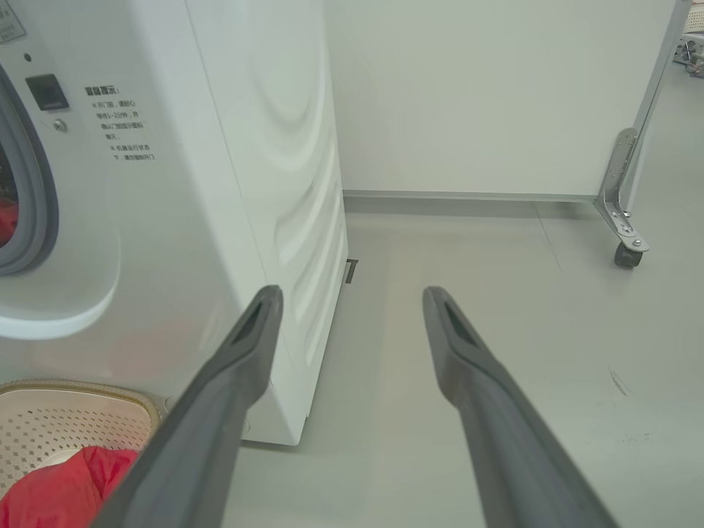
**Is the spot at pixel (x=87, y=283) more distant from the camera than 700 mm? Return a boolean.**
false

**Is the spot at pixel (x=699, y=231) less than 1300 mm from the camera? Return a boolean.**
true

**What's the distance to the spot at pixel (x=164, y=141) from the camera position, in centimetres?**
23.1 cm

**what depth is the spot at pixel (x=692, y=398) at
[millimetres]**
540 mm

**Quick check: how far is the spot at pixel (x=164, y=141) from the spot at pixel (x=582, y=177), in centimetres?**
92.4 cm

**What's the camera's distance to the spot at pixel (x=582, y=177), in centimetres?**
86.4 cm

